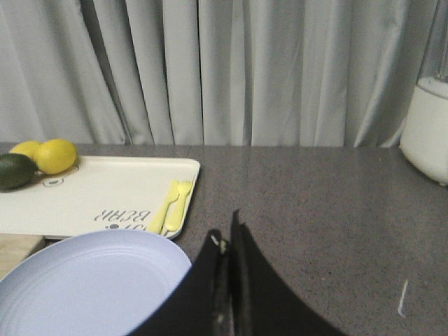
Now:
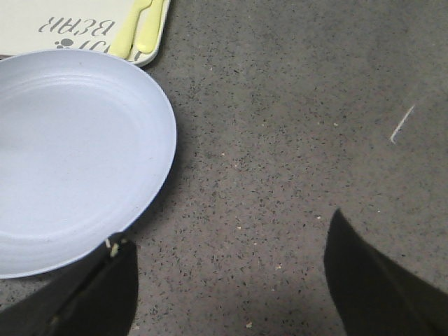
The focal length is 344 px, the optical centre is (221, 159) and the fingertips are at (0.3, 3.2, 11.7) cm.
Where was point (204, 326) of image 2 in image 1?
out of view
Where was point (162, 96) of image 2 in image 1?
[185, 258]
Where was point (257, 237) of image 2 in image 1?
out of view
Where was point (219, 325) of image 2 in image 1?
out of view
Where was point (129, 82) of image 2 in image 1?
[160, 250]
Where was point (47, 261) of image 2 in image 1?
out of view
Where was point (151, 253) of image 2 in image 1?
out of view
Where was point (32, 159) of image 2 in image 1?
[81, 312]
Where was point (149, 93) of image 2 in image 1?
[175, 257]
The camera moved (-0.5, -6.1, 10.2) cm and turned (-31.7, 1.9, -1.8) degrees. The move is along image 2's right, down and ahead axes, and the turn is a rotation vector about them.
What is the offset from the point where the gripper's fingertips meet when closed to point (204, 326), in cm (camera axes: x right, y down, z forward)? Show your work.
Same point in image 1: out of view, so can't triangulate
Depth by eye ≈ 24.5 cm
Right of the camera = (x - centre x) * depth / focal length = (204 - 221) * 24.5 / 344 = -1.2 cm
Down from the camera = (y - centre y) * depth / focal length = (326 - 159) * 24.5 / 344 = 11.9 cm
Offset = (right, down, depth) - fingertips = (-1.2, 11.9, 24.5) - (0.3, 3.2, 11.7) = (-1.5, 8.7, 12.8) cm
Would the fingertips close on that exact spot? no
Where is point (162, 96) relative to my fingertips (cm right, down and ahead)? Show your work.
Same point in image 1: (185, 258)
Lens distortion: small
With the camera's turn undone = (185, 258) rotated by (31.7, -1.9, 1.8) degrees = (173, 61)
Parallax in y = 61 - 96 = -35 px
Pixels from centre = 61 - 159 = -98 px
Depth = (focal length * move down - pixels from centre * move ahead) / parallax = (344 * (-6.1) - (-98) * 10.2) / (-35) = (-2098.4 - (-999.6)) / (-35) = -1098.8 / (-35) = 31.4 cm
Right of the camera = (x - centre x) * depth / focal length = (162 - 221) * 31.4 / 344 = -5.4 cm
Down from the camera = (y - centre y) * depth / focal length = (96 - 159) * 31.4 / 344 = -5.8 cm
Offset = (right, down, depth) - fingertips = (-5.4, -5.8, 31.4) - (0.3, 3.2, 11.7) = (-5.7, -9.0, 19.7) cm
Would the fingertips close on that exact spot? no
